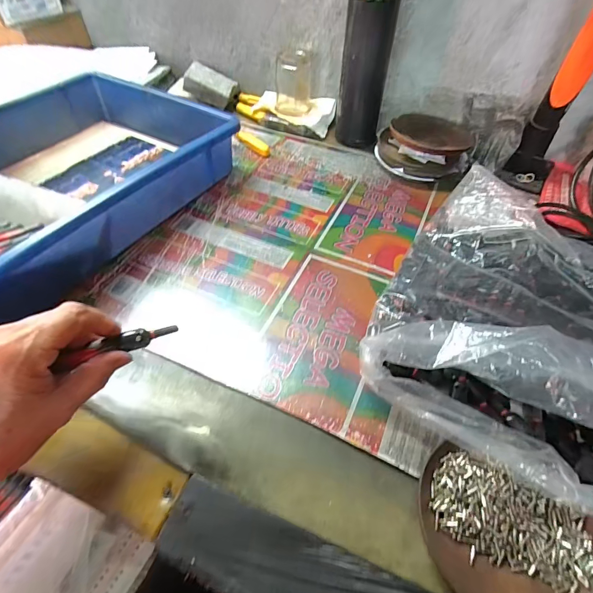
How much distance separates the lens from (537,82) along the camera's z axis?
0.479 m

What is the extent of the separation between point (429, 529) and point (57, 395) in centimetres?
25.1

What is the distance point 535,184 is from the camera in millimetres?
498

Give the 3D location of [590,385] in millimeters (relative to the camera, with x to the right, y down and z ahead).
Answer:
(214, 65, 258)

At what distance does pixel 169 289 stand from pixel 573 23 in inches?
22.12

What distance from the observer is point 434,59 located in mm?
506

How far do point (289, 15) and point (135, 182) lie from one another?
1.255ft

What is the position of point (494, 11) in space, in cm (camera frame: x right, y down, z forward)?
(24.8, -35.7, 44.5)

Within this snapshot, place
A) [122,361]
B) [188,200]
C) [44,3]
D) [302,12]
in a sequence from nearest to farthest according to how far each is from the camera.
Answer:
[122,361] < [188,200] < [302,12] < [44,3]

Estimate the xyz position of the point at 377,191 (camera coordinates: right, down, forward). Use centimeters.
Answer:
(11.2, -14.5, 49.3)

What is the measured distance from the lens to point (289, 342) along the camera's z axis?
339 millimetres

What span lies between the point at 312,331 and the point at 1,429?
23.7 centimetres

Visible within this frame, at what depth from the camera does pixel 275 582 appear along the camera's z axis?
0.729 ft

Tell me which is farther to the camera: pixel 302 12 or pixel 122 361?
pixel 302 12

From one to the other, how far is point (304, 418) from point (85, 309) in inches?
7.10

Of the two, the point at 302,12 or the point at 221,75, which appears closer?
the point at 302,12

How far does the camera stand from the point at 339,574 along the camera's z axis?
0.223 meters

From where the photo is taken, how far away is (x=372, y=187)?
499 millimetres

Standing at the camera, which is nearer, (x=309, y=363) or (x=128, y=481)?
(x=128, y=481)

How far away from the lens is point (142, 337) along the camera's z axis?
0.256 metres

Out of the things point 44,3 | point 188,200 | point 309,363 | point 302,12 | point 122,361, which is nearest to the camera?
point 122,361

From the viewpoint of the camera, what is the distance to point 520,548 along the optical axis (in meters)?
0.235

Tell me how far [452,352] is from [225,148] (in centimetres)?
37.1
